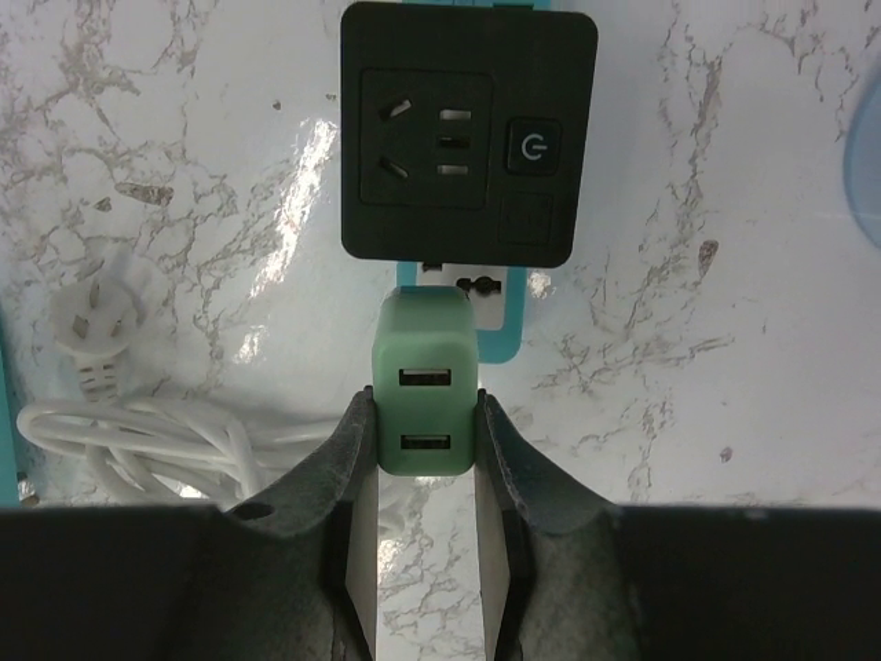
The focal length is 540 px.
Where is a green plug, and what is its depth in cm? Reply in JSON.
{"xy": [427, 333], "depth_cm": 12.7}
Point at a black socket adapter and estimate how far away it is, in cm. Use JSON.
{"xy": [465, 99], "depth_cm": 12.5}
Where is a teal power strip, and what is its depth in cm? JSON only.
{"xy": [497, 344], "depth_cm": 20.8}
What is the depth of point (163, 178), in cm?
23.0
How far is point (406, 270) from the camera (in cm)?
20.2
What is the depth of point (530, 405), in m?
0.248
